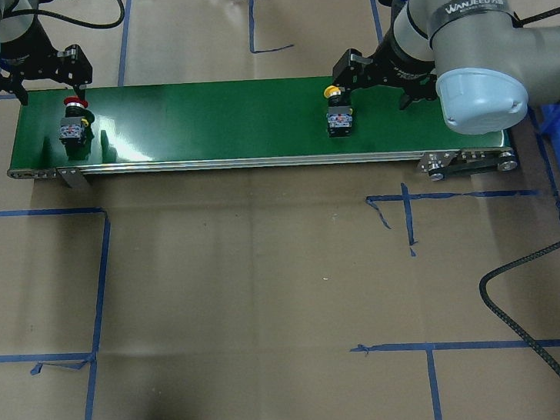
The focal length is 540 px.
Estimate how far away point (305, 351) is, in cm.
78.2
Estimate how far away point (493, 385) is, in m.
0.75
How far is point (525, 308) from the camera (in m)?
0.80
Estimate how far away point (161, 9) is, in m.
1.08
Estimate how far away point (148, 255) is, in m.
0.86
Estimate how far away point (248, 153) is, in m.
0.84
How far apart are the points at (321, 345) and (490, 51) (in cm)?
46.3
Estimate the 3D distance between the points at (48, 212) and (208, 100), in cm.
32.8
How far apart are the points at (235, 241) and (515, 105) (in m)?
0.47
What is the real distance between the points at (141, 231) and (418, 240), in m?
0.44
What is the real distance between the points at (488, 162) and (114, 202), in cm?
60.4
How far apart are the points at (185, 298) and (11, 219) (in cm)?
33.0
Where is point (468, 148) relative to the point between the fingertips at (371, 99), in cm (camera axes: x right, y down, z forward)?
15.3, 7.1, 1.9
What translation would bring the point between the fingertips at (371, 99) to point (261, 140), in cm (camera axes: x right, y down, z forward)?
-16.6, 5.5, 4.6
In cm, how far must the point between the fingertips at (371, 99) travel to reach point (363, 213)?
18.1
